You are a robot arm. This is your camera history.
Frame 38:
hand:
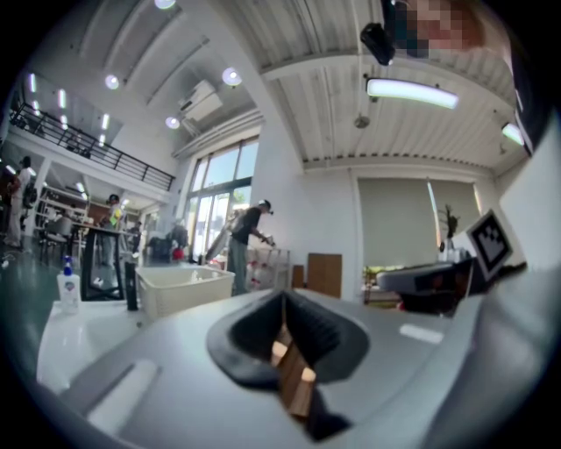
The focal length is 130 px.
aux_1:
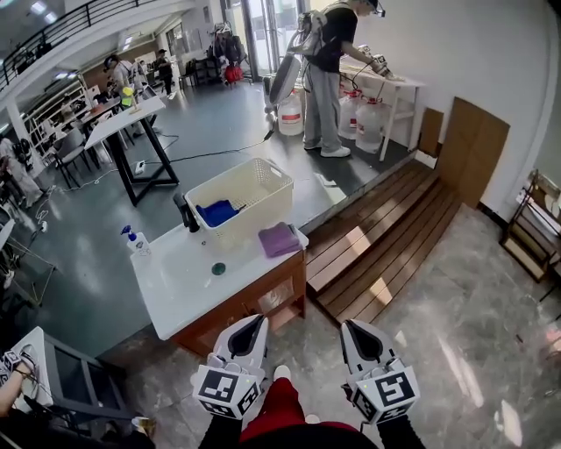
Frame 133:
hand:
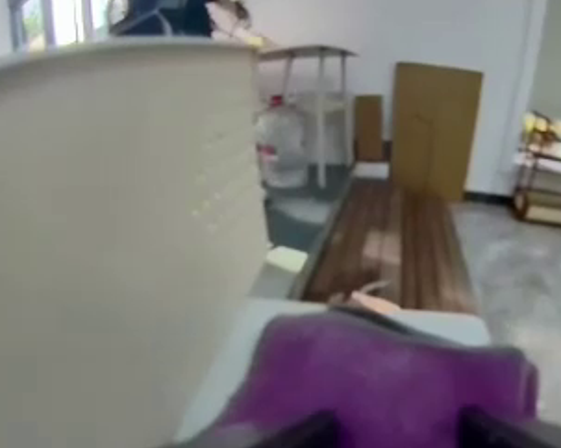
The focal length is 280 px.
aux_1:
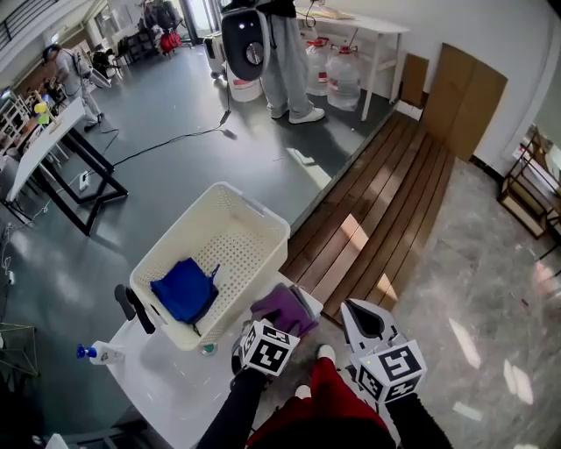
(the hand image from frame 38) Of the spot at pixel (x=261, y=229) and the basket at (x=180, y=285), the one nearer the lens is the basket at (x=180, y=285).
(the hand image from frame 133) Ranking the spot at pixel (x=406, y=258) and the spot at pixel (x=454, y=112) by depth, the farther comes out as the spot at pixel (x=454, y=112).
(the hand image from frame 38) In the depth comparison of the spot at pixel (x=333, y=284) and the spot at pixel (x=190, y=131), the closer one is the spot at pixel (x=333, y=284).
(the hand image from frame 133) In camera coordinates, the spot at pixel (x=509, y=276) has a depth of 1.09 meters.
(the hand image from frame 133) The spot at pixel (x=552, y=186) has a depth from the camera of 1.47 meters.
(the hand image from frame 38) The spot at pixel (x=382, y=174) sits 2.16 meters from the camera.
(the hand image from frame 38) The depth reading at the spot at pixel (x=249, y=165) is 3.66 meters.
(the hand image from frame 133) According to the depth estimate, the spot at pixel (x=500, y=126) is 1.56 meters from the camera.
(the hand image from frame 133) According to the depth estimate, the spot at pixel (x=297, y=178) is 1.71 meters from the camera.
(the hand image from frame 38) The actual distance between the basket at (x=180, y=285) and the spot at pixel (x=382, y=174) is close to 3.19 meters.
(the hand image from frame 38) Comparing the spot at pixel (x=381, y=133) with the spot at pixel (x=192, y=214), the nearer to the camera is the spot at pixel (x=381, y=133).
